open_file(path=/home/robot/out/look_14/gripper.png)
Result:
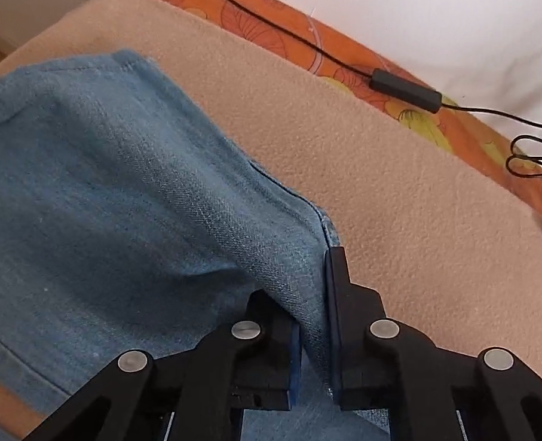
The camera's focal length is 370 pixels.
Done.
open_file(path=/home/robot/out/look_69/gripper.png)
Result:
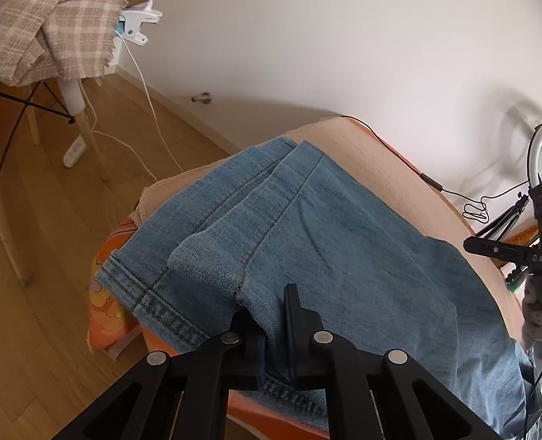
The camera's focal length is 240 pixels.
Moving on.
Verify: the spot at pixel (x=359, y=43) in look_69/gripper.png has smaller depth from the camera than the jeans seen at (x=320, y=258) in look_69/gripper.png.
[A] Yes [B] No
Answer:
B
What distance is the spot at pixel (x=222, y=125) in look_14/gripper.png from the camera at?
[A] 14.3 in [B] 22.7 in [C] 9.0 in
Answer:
C
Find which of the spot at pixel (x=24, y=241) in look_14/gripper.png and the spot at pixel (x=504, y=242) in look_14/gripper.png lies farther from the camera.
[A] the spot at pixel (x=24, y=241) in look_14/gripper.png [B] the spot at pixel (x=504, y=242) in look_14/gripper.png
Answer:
B
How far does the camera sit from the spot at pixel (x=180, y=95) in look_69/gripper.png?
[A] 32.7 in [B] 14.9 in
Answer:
A
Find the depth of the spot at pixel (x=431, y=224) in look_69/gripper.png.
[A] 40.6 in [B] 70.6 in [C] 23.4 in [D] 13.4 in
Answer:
D
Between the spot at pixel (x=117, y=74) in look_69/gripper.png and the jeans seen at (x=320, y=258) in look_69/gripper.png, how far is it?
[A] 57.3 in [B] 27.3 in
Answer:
A
